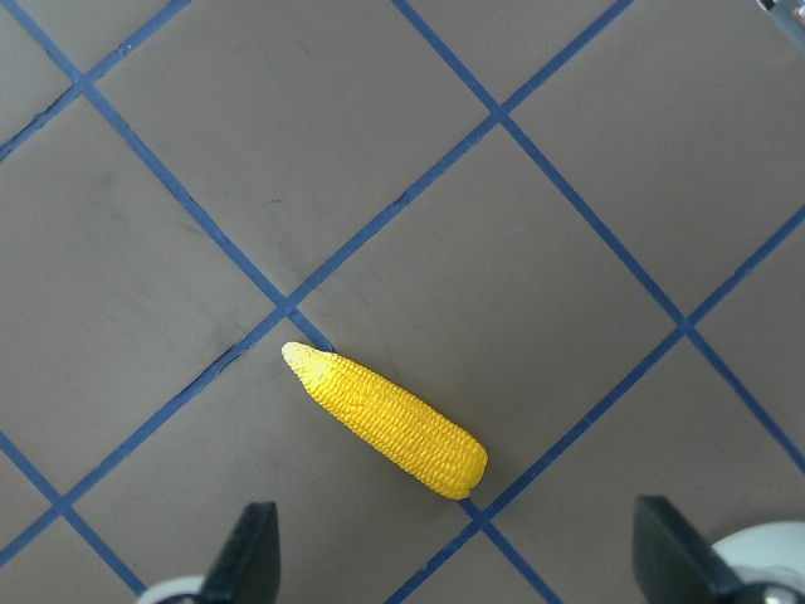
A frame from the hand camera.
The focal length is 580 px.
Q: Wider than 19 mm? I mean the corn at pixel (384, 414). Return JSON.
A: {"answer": true}
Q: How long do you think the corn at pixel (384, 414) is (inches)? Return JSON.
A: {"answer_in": 7.2}
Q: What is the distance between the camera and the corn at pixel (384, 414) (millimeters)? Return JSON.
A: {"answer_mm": 438}
